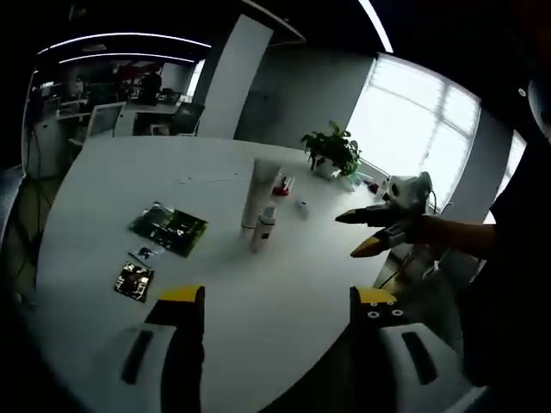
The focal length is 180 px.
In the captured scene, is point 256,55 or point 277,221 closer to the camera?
point 277,221

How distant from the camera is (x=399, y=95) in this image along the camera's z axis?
177.4 centimetres

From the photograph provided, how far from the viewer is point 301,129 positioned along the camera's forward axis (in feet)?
9.341

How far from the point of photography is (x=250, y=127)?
3.599 meters

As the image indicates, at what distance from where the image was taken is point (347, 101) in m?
2.258

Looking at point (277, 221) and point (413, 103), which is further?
point (413, 103)

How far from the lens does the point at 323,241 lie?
1.656ft

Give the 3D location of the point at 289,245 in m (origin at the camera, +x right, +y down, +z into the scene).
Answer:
(0.026, 0.096, 0.441)

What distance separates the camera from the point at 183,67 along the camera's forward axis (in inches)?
153.83

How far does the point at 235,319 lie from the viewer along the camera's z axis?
0.236 m

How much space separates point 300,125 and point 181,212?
288.4 cm

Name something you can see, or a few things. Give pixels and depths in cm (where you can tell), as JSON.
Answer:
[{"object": "tall white tube", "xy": [256, 194], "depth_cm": 35.2}, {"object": "white table", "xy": [103, 172]}, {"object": "small white bottle", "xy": [265, 225], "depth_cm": 34.4}, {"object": "tiny bottle", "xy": [303, 205], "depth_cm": 60.2}, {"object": "red-collared pump bottle", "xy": [281, 183], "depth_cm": 38.1}, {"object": "potted plant", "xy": [331, 148], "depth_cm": 105.7}]

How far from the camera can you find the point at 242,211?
1.632ft

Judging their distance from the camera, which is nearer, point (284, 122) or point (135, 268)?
point (135, 268)

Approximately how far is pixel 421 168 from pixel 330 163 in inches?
68.57

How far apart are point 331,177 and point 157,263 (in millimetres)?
1089

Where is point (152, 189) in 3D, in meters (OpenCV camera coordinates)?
(-0.355, -0.048, 0.421)

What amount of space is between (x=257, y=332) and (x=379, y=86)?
299.8cm
